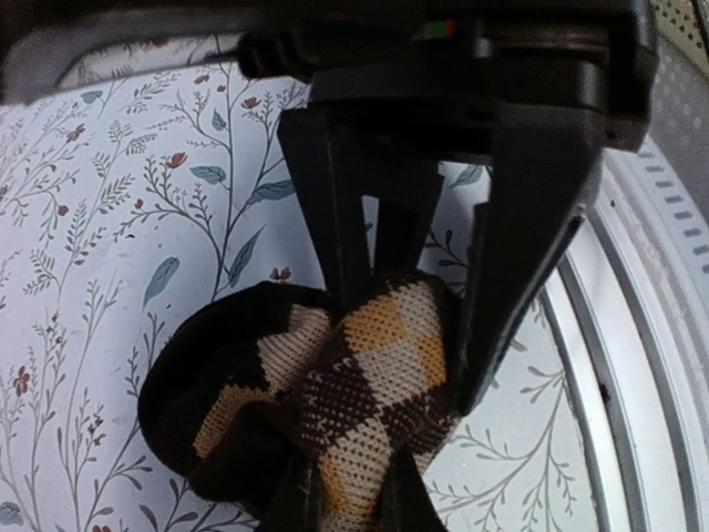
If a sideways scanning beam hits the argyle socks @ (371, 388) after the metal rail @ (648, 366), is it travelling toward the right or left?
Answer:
left
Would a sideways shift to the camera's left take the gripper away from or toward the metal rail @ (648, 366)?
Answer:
away from
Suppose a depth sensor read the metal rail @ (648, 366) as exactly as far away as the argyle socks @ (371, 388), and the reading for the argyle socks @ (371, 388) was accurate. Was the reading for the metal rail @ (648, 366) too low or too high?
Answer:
too low
